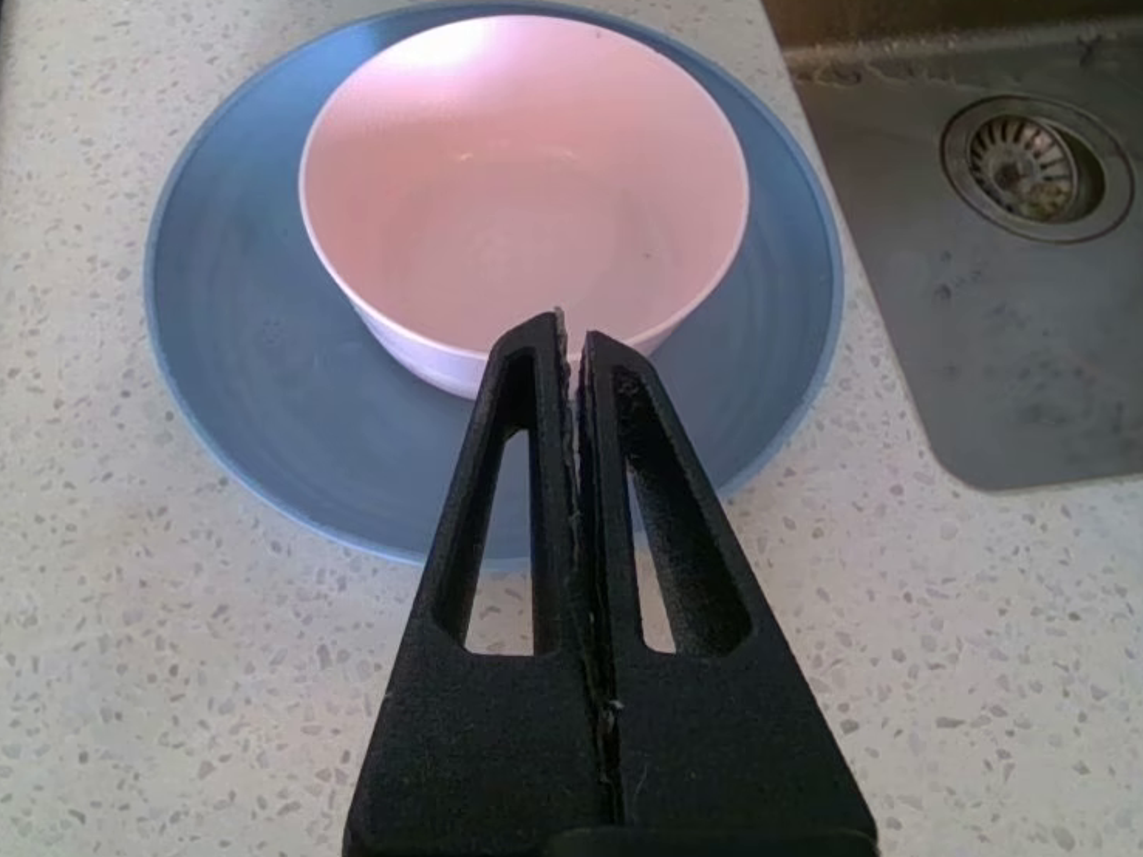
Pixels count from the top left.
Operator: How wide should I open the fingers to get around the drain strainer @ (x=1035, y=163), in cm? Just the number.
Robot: 11.1
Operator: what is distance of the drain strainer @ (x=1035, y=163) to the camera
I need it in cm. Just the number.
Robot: 60.0
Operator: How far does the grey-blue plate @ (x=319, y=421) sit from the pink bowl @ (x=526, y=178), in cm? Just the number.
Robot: 10.3
